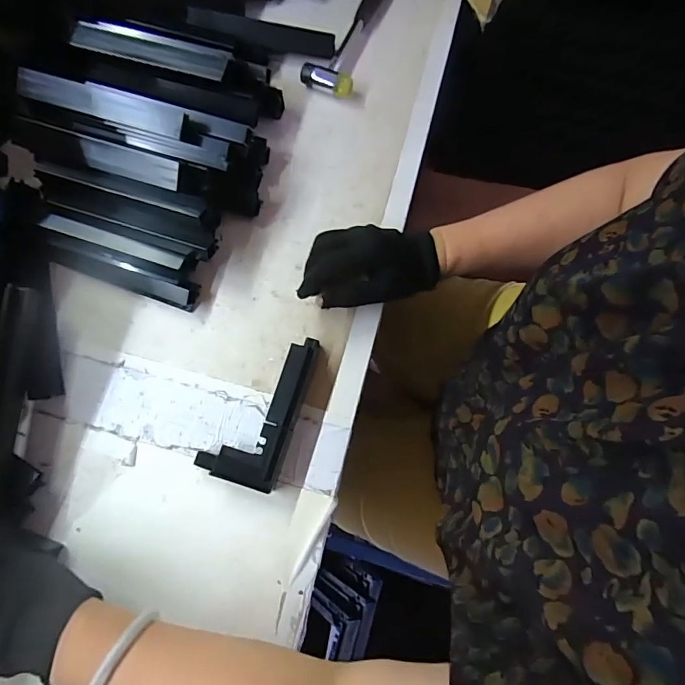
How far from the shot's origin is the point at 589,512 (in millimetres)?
218

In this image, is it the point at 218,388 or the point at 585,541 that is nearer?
the point at 585,541

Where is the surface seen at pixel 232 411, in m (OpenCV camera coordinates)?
(-0.110, 0.070, 0.441)

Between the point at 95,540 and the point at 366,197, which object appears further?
the point at 366,197

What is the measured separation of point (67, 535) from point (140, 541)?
2.74 inches

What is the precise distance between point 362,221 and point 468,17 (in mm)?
302

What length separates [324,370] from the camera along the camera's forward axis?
0.448m

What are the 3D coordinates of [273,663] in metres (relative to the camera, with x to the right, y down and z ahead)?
(-0.047, 0.221, 0.301)

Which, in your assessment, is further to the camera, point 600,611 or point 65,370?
point 65,370

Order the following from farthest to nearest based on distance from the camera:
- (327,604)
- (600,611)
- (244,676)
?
1. (327,604)
2. (244,676)
3. (600,611)

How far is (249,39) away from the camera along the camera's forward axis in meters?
0.512

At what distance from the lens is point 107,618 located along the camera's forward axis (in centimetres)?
32.7

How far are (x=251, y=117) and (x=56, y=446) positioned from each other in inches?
16.09

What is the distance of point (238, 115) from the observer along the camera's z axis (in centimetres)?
49.5

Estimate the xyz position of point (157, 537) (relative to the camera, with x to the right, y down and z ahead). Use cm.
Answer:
(-17.4, 18.3, 41.1)

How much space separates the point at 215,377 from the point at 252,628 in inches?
9.20

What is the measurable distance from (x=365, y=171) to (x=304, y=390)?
26.5cm

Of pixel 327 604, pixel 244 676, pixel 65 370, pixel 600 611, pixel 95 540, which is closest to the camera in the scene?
pixel 600 611

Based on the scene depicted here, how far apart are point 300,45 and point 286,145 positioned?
12.3 centimetres

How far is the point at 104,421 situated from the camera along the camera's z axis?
1.441 feet

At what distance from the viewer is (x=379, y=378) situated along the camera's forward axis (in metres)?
0.671

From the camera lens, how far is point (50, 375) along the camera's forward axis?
44.5cm

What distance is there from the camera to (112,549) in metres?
0.408
